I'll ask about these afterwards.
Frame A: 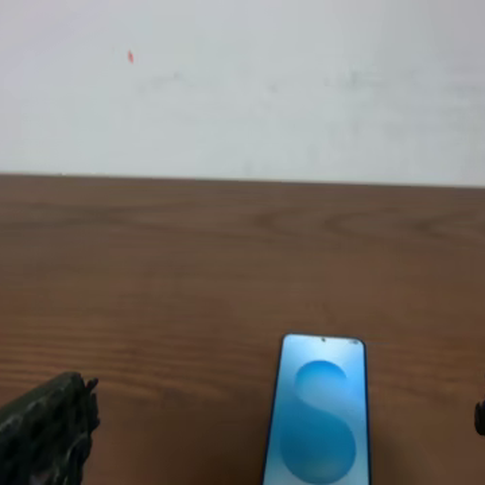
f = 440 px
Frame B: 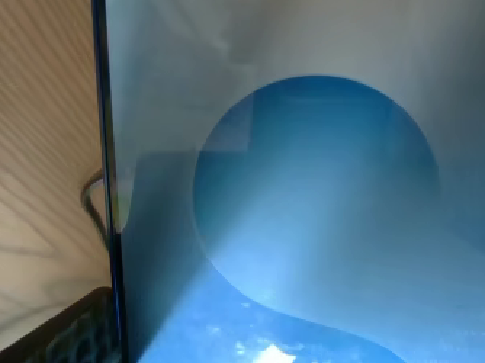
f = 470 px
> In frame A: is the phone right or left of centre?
right
